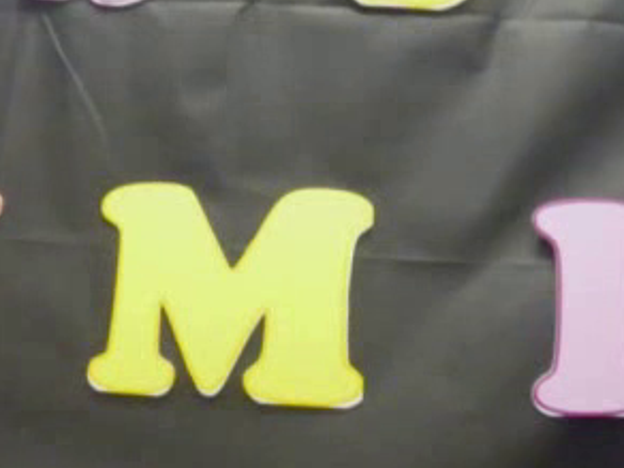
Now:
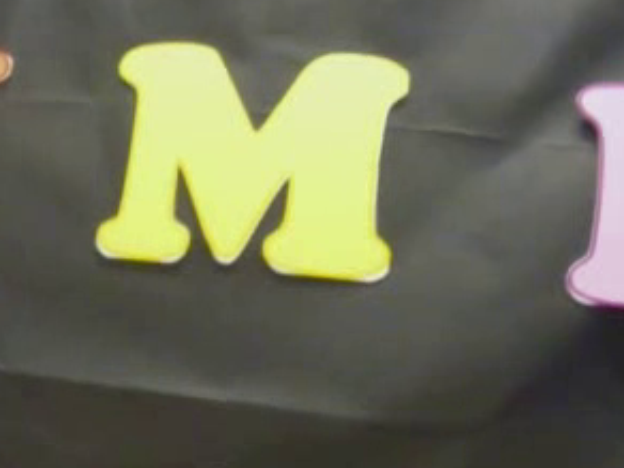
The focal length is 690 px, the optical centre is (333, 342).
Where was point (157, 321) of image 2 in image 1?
[148, 449]
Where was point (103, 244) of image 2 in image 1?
[94, 379]
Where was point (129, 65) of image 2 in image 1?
[111, 204]
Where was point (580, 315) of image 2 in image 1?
[548, 427]
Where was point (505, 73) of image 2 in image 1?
[464, 197]
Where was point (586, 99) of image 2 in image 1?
[542, 217]
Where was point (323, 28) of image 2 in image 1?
[291, 162]
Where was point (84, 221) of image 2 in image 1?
[76, 356]
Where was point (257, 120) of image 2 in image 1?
[232, 258]
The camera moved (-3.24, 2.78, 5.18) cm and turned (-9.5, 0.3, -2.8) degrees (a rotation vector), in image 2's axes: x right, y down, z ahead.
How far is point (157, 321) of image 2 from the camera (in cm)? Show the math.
Match in image 1: (148, 449)
Lens distortion: too large to triangulate
Depth by eye ~ 80.9 cm
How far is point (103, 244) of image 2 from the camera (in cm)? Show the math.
Match in image 1: (94, 379)
Lens distortion: too large to triangulate
Depth by eye ~ 79.7 cm
